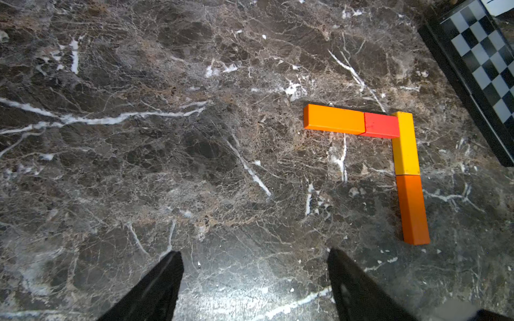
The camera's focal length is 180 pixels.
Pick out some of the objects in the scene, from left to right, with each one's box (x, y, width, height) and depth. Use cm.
- orange block: [304, 104, 61, 31], 24.3 cm
- red block: [360, 112, 40, 27], 26.4 cm
- yellow block: [392, 112, 28, 63], 26.6 cm
- orange block: [396, 175, 34, 70], 25.2 cm

